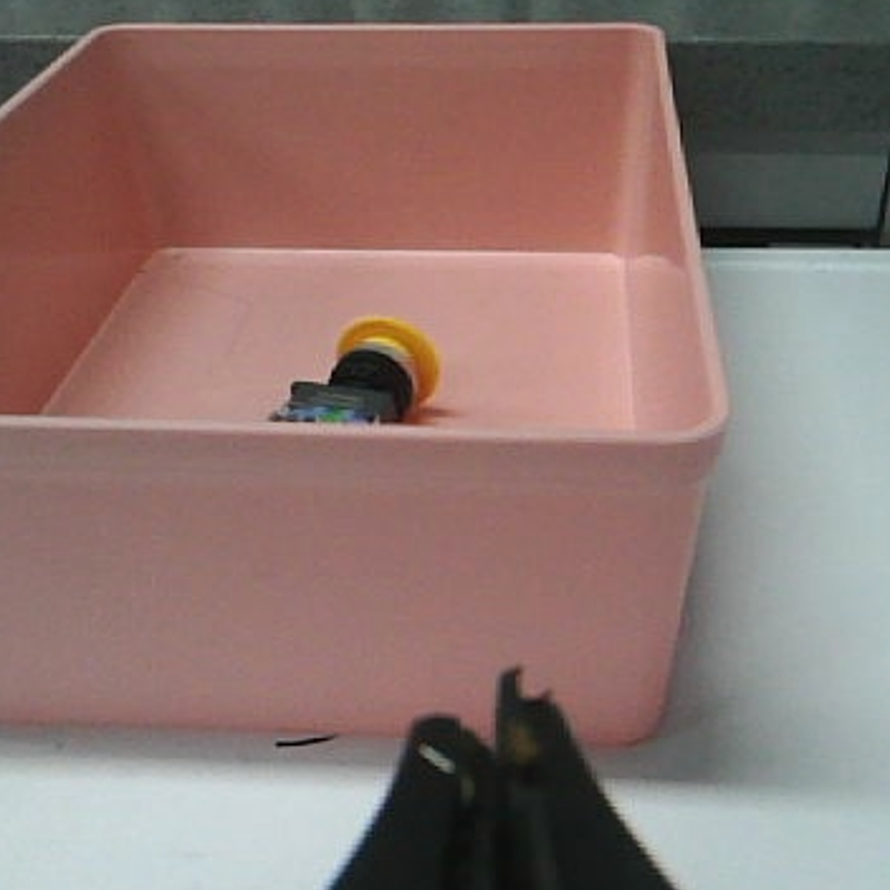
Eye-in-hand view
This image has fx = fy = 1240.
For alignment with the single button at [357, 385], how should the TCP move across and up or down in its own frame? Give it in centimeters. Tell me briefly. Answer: Move 4.2 cm to the left and 5.1 cm down.
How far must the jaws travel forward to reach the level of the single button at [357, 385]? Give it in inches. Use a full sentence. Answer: Depth-wise, along the approach, the single button at [357, 385] lies in front of the fingers by 12.0 in.
